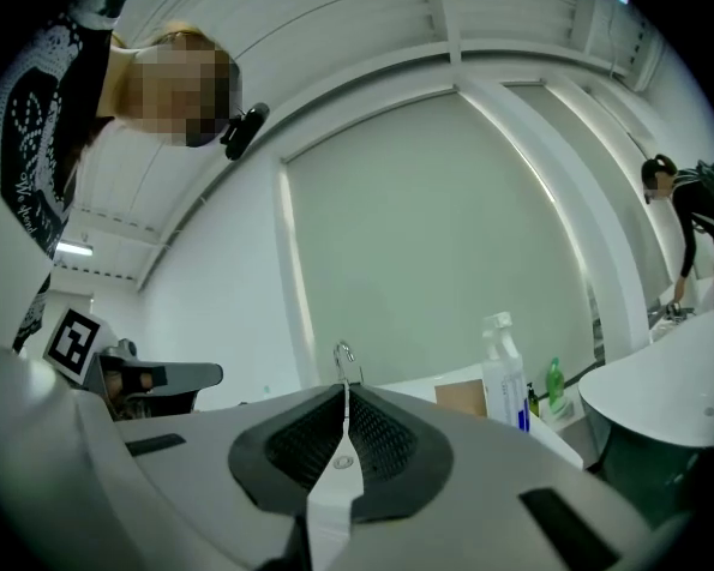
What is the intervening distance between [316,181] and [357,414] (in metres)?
1.384

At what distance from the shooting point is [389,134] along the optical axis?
1.051 metres

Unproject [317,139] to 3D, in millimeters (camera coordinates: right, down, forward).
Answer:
(-313, -1210, 1259)

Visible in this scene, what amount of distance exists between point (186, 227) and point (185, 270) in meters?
0.629

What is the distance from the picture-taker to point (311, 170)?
1217 millimetres

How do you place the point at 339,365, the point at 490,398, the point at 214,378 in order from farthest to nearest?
the point at 339,365 → the point at 490,398 → the point at 214,378

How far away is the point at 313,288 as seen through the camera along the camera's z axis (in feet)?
3.359

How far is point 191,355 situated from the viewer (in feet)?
3.873

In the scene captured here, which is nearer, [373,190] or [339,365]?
[339,365]

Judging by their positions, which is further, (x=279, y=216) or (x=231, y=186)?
(x=231, y=186)

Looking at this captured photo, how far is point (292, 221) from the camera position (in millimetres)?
1169

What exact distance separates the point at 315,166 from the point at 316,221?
0.509 m

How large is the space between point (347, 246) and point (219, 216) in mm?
1261

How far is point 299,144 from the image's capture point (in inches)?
49.94

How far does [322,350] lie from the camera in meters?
0.940

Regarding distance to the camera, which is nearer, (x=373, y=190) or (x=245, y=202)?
(x=373, y=190)

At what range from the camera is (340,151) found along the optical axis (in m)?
1.161

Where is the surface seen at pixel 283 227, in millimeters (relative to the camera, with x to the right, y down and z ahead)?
(-467, -379, 1088)

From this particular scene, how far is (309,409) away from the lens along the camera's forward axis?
69 millimetres

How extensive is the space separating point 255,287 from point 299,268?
290 mm

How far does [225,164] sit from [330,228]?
1.339 metres

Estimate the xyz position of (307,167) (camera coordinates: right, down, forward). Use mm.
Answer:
(-370, -918, 1240)

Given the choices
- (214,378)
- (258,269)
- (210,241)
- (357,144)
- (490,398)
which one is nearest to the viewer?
(214,378)
